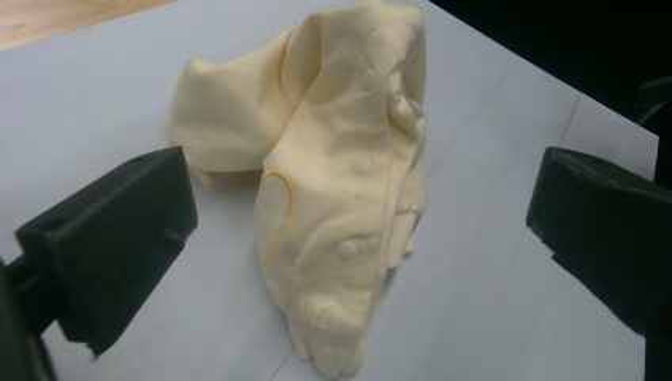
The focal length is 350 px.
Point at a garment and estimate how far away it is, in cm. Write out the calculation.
Pixel: (305, 111)
Opposite edges: (294, 27), (299, 355)
Apparent span = sqrt((299 - 294)**2 + (355 - 27)**2) = 328 px
Physical span ~ 18.1 cm
Distance from the camera = focal length * physical span / apparent span = 350 * 18.1 / 328 = 19.3 cm
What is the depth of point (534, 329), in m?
0.24
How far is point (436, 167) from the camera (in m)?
0.30
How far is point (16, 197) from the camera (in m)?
0.20
